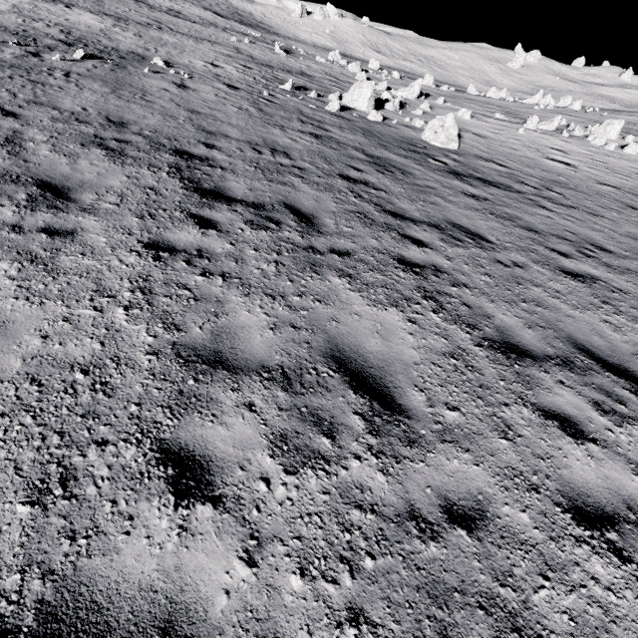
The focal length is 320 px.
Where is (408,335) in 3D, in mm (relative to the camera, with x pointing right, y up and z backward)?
(1208, -223, -4320)

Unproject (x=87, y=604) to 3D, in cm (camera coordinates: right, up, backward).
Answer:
(-136, -167, -187)

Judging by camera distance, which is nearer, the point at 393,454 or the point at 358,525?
the point at 358,525

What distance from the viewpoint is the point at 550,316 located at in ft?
18.1

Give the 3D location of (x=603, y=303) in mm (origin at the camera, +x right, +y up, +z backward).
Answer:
(5628, 306, -6309)

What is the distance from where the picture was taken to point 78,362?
2.99 m

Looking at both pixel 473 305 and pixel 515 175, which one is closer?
pixel 473 305

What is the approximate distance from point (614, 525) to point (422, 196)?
7.91 meters

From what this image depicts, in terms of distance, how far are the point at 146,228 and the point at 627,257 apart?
1149 cm

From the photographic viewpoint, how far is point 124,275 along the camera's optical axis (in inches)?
157

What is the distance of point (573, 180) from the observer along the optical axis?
14070mm

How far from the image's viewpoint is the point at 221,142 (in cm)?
863

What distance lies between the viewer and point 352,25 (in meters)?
71.8

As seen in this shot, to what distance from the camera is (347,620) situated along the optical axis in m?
2.06

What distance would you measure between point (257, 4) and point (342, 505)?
102 meters

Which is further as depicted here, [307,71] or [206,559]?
[307,71]

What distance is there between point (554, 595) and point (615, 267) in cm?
844

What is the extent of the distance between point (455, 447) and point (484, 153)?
53.6ft

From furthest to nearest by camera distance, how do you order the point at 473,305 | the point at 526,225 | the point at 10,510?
the point at 526,225 → the point at 473,305 → the point at 10,510

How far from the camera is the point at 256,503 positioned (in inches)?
96.2

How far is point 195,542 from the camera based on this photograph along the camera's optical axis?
7.18 feet

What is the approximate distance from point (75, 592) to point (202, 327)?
2.32 m

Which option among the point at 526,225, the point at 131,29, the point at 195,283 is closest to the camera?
the point at 195,283
